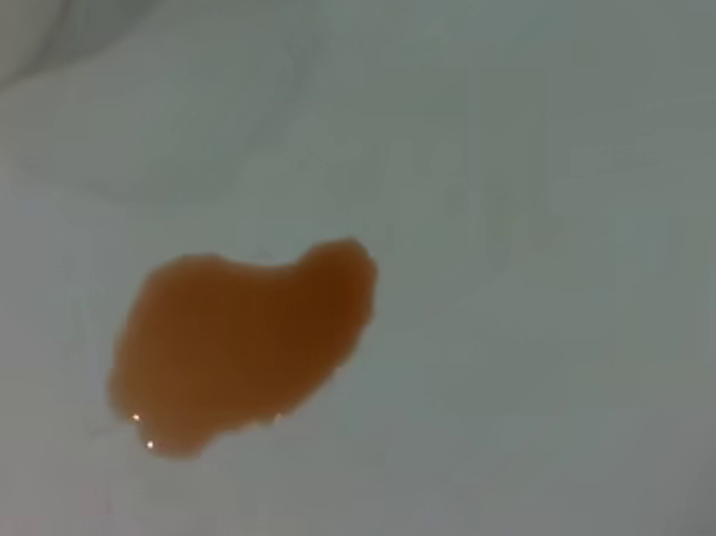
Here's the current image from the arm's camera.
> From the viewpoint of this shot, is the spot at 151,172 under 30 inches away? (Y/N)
Y
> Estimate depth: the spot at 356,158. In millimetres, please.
about 304 millimetres
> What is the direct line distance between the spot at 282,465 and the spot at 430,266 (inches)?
about 1.9 inches
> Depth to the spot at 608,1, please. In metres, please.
about 0.303 metres
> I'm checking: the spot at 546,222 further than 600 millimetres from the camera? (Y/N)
N
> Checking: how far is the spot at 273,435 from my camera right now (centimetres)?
about 27.7 centimetres
